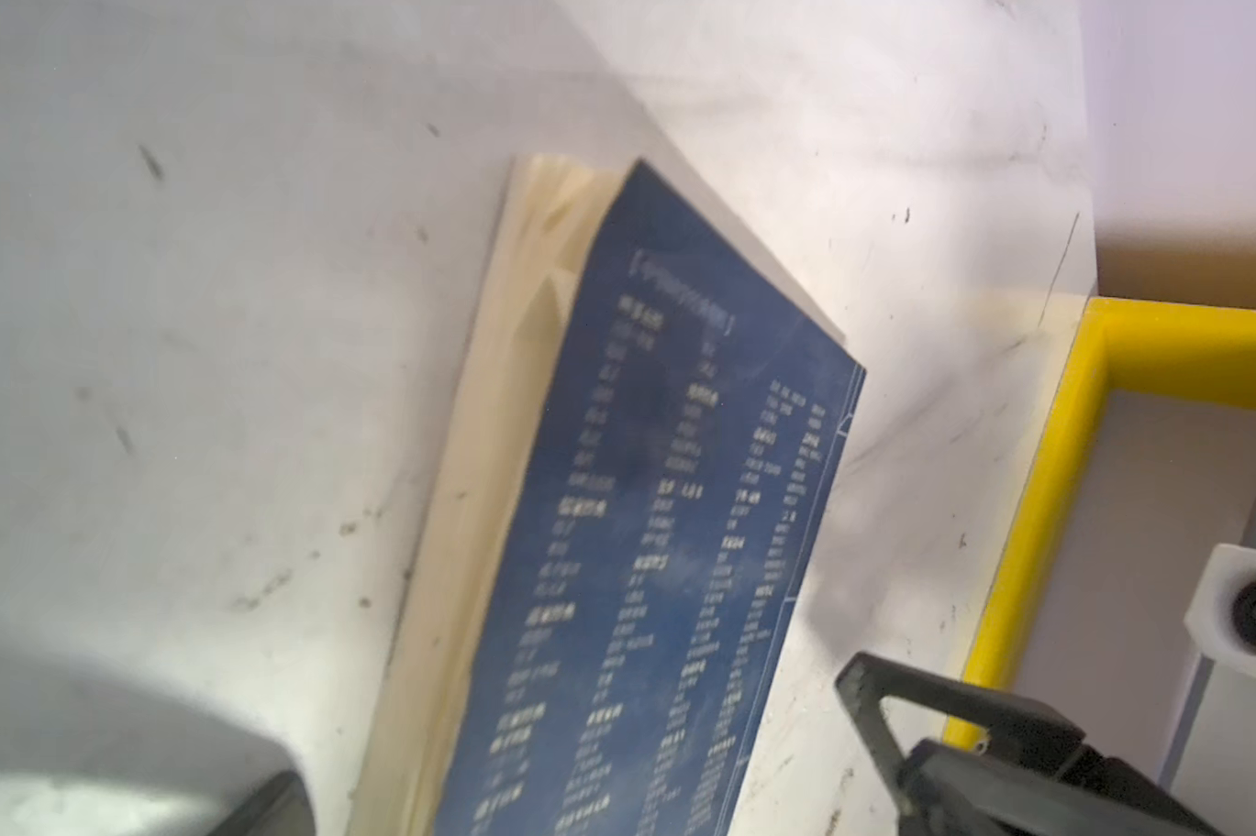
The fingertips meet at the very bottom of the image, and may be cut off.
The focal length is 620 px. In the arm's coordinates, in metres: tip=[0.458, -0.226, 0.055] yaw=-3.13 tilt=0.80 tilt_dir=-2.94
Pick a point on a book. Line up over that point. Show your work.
Book: pixel (660, 378)
Going straight down, the gripper lands at: (508, 734)
Gap right in the picture ~ 0.034 m
Gap up in the picture ~ 0.055 m
Picture right, in the arm's axes = (cos(yaw), sin(yaw)) = (cos(-3.13), sin(-3.13)) = (-1.000, -0.012)
Picture up, in the arm's axes = (-sin(yaw), cos(yaw)) = (0.012, -1.000)
Move = gap right * picture right + gap up * picture up = 0.034 * (-1.000, -0.012) + 0.055 * (0.012, -1.000) = (-0.033, -0.055) m
New position = tip + move = (0.458, -0.226) + (-0.033, -0.055) = (0.425, -0.281) m
Length of the move = sqrt((-0.033)**2 + (-0.055)**2) = 0.064 m
Lined up before moving (within 0.02 m)? 0.064 >= 0.02, so no
